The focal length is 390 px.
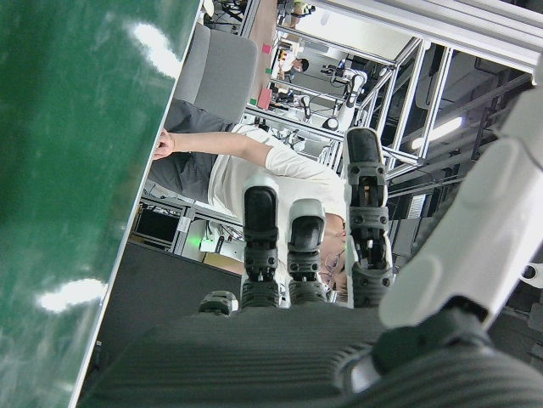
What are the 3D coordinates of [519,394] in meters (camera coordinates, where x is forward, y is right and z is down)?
(0.065, 0.041, 0.031)

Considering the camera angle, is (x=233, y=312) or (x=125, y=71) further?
(x=125, y=71)

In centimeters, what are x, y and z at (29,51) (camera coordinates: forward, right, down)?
(10.1, -6.3, -4.0)

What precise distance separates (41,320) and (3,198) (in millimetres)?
63

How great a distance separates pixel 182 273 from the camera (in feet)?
1.841

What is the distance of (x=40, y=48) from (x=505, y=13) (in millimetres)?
526

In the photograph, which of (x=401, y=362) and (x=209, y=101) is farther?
(x=209, y=101)

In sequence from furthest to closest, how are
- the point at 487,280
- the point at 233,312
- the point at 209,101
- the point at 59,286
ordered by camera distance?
1. the point at 209,101
2. the point at 59,286
3. the point at 233,312
4. the point at 487,280

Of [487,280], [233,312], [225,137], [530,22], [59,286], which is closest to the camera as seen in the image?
[487,280]

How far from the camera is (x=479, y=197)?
7.6 cm

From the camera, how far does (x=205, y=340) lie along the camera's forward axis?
93 mm

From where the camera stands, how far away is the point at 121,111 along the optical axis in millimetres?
167

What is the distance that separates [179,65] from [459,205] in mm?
196

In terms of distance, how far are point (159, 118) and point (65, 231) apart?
0.313 ft

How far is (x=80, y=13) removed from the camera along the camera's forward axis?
118mm

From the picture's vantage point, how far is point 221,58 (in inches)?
76.59

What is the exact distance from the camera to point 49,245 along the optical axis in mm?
139

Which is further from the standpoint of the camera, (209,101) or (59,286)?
(209,101)

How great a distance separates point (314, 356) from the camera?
0.086 metres

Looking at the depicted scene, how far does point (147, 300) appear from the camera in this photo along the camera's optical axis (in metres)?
0.576

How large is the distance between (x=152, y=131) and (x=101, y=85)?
71 millimetres

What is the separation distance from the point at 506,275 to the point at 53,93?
0.126 m

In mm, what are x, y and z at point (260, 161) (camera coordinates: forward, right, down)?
(1354, -44, -157)
